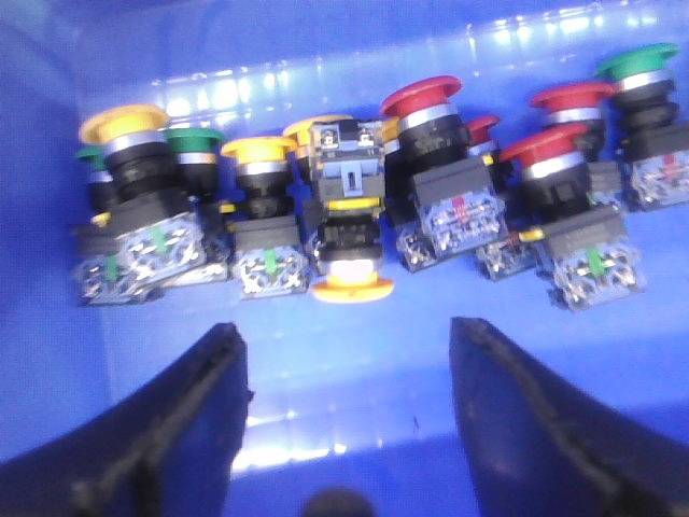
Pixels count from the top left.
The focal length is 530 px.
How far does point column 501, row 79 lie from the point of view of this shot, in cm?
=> About 28.4 cm from the camera.
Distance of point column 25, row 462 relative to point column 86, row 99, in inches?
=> It comes to 10.4 in.
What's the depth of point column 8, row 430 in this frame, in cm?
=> The depth is 20.1 cm.
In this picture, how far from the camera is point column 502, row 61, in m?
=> About 0.284 m from the camera.
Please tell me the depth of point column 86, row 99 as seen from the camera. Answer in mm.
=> It's about 289 mm away.
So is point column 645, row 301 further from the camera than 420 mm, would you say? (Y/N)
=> N.
